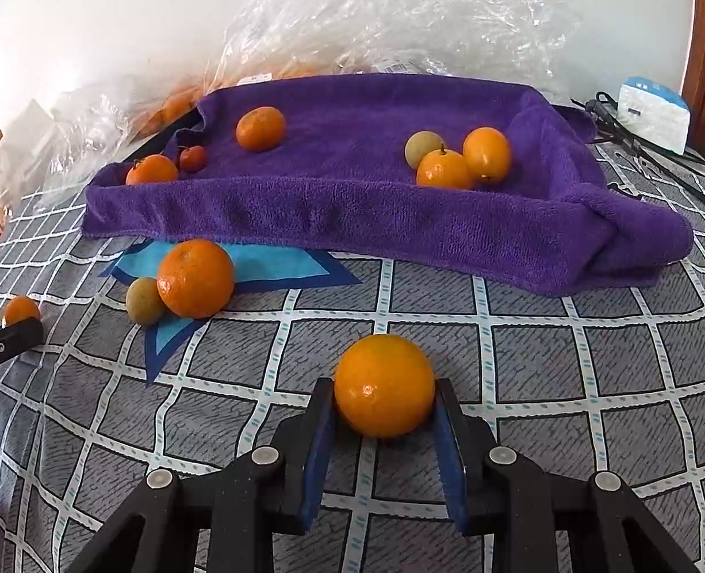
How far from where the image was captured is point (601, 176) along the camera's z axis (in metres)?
0.188

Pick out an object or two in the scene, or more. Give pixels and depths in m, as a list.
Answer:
- purple towel (377,206): 0.156 m

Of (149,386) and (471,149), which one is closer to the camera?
(149,386)

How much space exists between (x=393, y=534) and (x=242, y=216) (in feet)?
0.530

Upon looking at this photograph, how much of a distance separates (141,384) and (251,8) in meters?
0.443

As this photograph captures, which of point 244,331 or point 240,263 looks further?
point 240,263

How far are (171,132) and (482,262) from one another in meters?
0.302

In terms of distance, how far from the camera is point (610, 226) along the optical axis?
12.3cm

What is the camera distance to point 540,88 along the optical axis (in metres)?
0.317

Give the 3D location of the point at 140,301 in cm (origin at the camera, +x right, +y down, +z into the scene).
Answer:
(-10.5, 0.7, 15.2)

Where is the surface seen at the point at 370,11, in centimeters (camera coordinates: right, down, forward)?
(1.2, -33.3, 33.4)

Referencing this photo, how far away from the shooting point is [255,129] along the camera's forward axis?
0.820 feet

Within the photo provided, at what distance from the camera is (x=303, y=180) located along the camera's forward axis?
162 millimetres

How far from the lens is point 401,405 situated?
9.9 cm

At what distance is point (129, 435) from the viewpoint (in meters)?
0.121

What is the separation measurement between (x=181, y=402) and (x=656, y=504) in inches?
7.44

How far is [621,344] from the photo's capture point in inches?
4.65

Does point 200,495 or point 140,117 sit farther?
point 140,117
